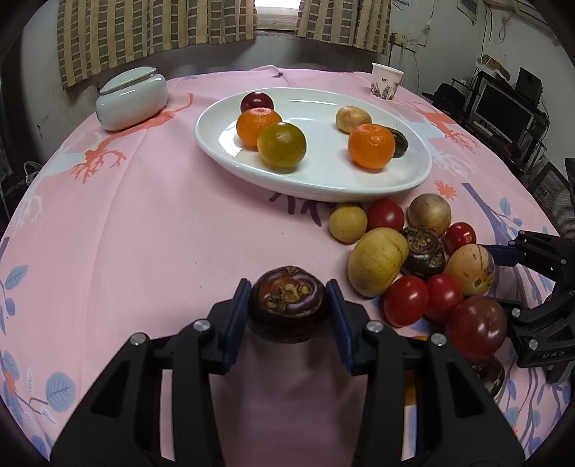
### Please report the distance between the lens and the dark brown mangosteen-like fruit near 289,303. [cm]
9.9

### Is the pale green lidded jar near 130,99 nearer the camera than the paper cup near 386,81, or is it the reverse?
pale green lidded jar

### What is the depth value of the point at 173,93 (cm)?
33.1

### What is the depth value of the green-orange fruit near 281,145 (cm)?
16.7

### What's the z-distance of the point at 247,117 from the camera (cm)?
18.7

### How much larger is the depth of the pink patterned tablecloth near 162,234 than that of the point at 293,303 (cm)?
4.3

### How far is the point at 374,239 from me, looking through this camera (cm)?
11.6

